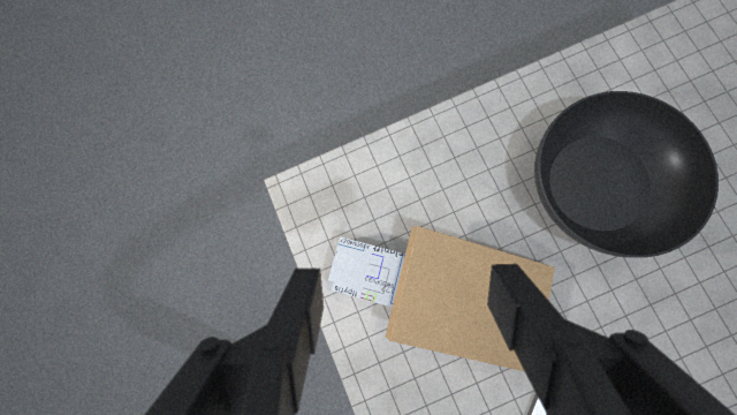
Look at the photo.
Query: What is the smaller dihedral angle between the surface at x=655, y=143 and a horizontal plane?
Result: 48 degrees
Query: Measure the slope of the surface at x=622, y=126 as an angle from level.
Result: 45 degrees
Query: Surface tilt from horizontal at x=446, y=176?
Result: 0 degrees
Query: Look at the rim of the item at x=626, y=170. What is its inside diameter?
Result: 16.2 centimetres
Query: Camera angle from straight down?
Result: 11 degrees
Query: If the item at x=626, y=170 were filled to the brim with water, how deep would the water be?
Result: 4.7 centimetres
